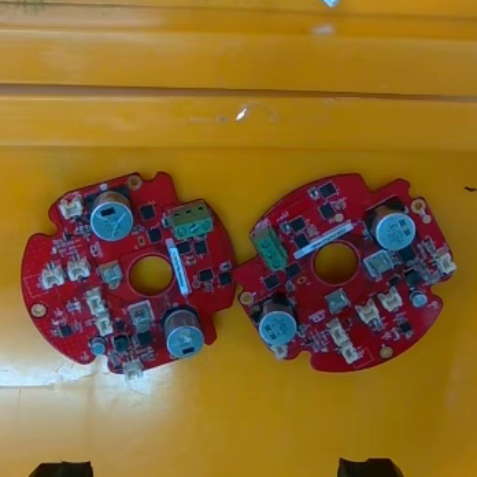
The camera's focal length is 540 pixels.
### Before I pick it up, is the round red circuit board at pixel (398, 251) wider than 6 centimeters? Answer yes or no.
Yes.

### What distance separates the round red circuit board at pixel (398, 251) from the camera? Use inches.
9 inches.

